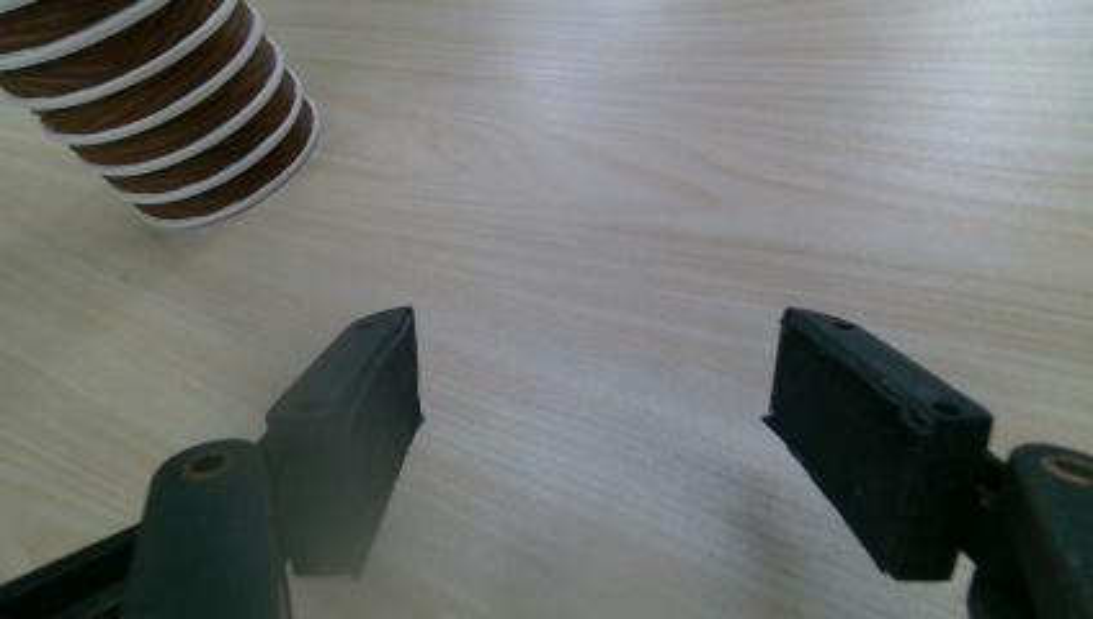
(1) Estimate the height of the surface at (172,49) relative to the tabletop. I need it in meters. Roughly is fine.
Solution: 0.06
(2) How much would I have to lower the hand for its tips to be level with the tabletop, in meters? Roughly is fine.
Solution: 0.04
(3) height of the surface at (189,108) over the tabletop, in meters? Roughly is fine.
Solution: 0.04
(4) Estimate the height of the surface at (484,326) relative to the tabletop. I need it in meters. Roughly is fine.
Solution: 0.00
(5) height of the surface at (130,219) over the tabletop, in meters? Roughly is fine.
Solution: 0.00
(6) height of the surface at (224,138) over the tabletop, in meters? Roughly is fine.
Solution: 0.03
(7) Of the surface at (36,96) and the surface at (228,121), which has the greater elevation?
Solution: surface at (36,96)
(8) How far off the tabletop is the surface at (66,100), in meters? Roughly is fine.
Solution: 0.06
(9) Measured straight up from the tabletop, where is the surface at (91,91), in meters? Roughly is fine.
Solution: 0.06
